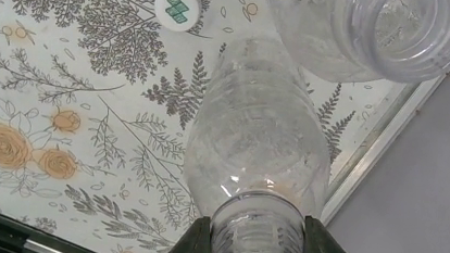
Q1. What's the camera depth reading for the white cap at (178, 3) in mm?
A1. 271 mm

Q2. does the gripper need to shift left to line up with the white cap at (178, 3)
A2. yes

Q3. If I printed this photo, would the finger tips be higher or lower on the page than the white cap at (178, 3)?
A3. lower

